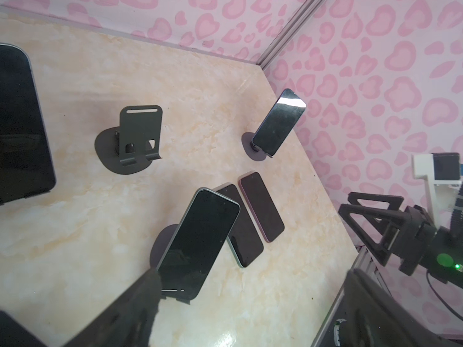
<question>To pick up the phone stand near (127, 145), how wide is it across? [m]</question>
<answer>The phone stand near (127, 145): about 0.104 meters.</answer>
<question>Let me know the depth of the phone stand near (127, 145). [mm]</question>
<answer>I'd say 298 millimeters.</answer>
